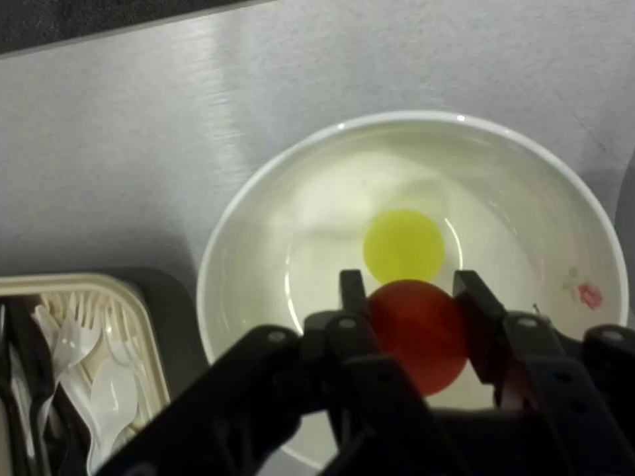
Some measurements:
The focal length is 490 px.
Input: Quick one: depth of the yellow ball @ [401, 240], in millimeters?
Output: 242
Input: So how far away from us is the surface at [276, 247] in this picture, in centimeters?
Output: 26.2
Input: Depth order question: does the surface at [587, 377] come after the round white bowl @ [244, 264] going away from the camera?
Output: nope
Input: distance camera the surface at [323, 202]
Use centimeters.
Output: 25.9
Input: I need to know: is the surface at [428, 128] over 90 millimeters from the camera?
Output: yep
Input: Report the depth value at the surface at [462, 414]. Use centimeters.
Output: 9.8
